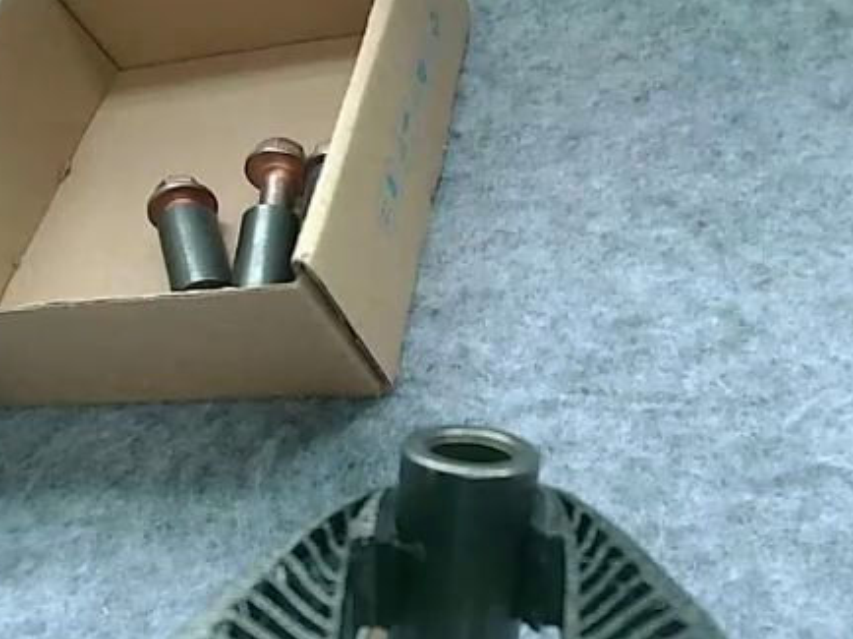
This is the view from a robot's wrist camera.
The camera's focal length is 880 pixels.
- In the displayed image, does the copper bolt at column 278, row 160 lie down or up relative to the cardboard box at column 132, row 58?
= down
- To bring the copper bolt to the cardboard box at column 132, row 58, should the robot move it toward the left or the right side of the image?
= left
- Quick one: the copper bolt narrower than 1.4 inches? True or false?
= true
